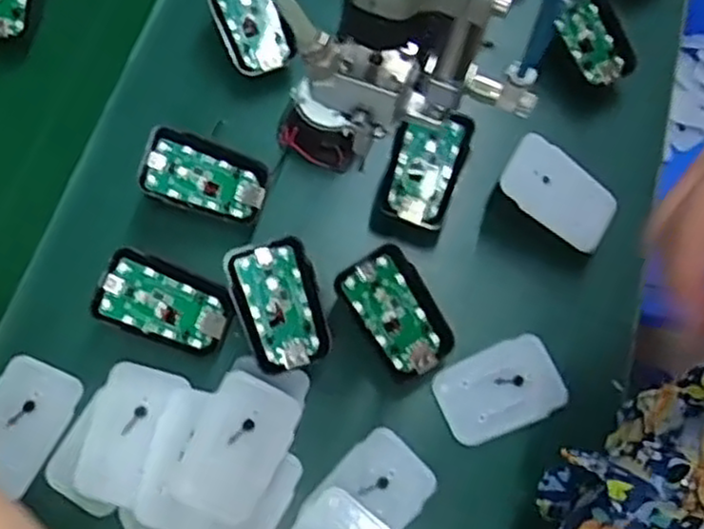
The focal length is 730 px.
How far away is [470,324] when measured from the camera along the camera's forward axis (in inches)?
17.95

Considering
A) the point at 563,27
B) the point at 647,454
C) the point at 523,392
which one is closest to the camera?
the point at 647,454

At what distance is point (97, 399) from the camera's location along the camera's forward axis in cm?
39.0

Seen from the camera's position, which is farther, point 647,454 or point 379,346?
point 379,346

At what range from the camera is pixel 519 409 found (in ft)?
1.336

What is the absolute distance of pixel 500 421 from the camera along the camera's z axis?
405 mm

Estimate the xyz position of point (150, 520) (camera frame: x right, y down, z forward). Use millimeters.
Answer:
(-100, 128, 363)

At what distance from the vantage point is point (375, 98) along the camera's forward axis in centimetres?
26.6

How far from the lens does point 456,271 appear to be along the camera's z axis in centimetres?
45.4

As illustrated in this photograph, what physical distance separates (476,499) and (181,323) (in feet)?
0.800

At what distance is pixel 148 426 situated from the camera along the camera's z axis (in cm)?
38.4

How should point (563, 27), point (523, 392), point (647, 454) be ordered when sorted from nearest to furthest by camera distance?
point (647, 454), point (523, 392), point (563, 27)

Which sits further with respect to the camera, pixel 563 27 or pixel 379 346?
pixel 563 27

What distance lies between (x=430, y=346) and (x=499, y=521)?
0.133m

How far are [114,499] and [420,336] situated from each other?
0.182 metres

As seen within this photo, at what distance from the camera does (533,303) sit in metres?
0.445

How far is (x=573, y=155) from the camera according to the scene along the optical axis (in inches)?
17.17

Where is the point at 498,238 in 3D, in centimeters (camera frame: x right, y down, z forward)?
(9.0, -1.6, 44.4)

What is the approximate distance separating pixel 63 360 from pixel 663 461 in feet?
1.005

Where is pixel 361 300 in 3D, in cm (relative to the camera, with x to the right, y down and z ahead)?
(0.5, 1.9, 39.6)

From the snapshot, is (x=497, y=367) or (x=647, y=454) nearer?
(x=647, y=454)
